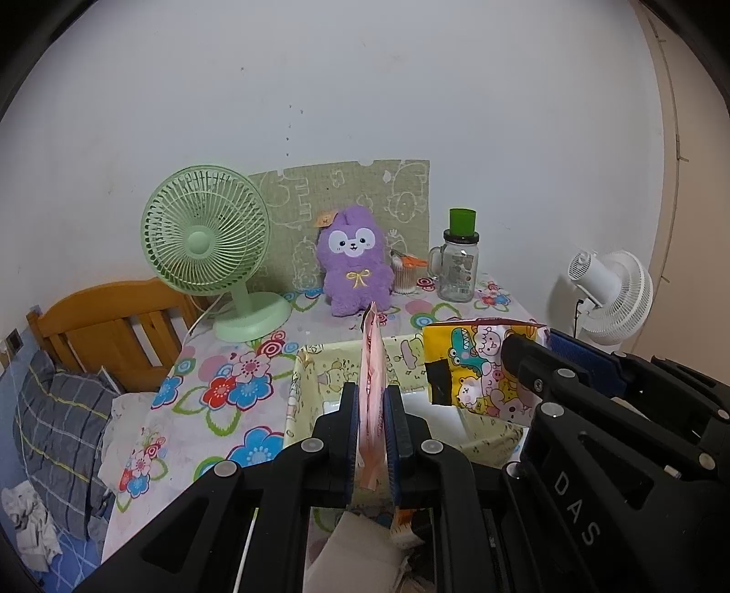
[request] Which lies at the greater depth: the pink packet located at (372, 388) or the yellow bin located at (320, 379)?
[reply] My answer is the yellow bin.
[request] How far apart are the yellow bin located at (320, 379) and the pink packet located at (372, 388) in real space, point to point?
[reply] I'd say 20.3 centimetres.
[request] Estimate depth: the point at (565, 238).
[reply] I'd estimate 66.9 centimetres.
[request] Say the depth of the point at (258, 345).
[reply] I'd say 47.9 centimetres.
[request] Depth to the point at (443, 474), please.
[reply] Maybe 6.1 centimetres.
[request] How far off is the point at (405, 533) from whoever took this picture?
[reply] Approximately 17.4 centimetres.
